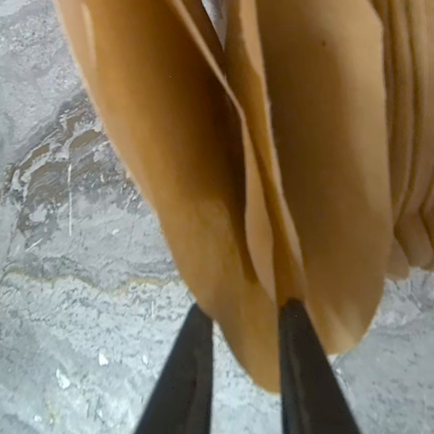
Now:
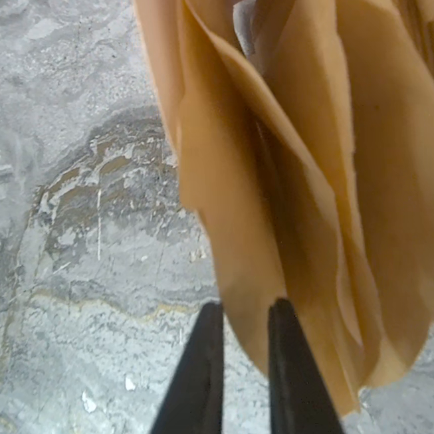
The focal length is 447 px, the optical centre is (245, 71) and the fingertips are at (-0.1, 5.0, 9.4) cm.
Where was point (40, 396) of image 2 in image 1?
[14, 375]
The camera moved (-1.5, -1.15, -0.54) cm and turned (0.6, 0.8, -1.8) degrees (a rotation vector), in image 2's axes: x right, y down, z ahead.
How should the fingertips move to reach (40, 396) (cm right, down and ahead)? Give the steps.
Match in image 1: (14, 375)
Lens distortion: small
Corrected for the turn = (14, 375) rotated by (-0.6, -0.8, 1.8) degrees = (-5, 377)
Shift in x = -5 - 40 = -45 px
Pixels from centre = -5 - 245 = -250 px
Depth = (focal length * move right - pixels from centre * move ahead) / shift = (447 * (-1.5) - (-250) * (-0.54)) / (-45) = (-670.5 - 135) / (-45) = -805.5 / (-45) = 17.9 cm
Right of the camera ~ -8.2 cm
Down from the camera ~ 12.2 cm
Offset = (right, down, depth) - fingertips = (-8.2, 12.2, 17.9) - (-0.1, 5.0, 9.4) = (-8.1, 7.2, 8.5) cm
Would closing now pinch that exact spot? no
